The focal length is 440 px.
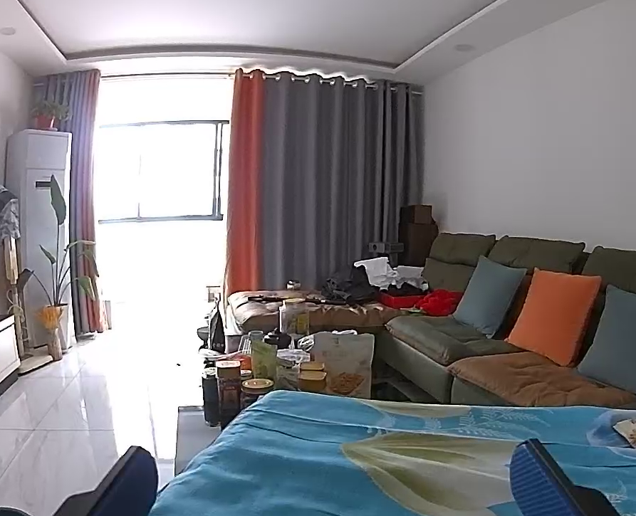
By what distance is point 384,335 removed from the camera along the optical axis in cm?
237.9

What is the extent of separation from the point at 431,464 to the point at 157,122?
3864mm

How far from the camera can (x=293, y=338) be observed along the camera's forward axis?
162.8 cm

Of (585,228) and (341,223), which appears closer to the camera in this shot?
(585,228)

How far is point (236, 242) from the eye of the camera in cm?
360.8

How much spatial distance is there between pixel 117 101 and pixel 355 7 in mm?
2195

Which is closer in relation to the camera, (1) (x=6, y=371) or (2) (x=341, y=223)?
(1) (x=6, y=371)

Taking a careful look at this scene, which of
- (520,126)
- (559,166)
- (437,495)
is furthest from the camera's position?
(520,126)

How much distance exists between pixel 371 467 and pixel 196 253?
371.3 centimetres

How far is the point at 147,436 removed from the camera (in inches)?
68.93

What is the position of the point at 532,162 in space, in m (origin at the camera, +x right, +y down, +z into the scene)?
(1.332, -0.641, 2.496)

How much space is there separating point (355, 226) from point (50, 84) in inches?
118.89

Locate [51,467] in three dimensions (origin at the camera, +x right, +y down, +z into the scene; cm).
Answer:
(-108.6, 79.2, 137.0)

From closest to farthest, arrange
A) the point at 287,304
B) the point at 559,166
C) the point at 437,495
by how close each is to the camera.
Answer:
the point at 437,495
the point at 287,304
the point at 559,166

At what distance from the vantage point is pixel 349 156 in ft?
12.453

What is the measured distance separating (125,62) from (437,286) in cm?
299.8

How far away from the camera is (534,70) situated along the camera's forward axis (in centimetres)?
242.4

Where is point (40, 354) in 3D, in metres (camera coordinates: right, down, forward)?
(-1.991, 0.616, 2.631)

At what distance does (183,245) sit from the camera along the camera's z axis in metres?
3.794

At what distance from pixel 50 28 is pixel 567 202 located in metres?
3.533

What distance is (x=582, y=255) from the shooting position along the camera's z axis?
1.902 meters

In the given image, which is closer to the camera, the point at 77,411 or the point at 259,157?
the point at 77,411

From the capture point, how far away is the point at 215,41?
3105mm
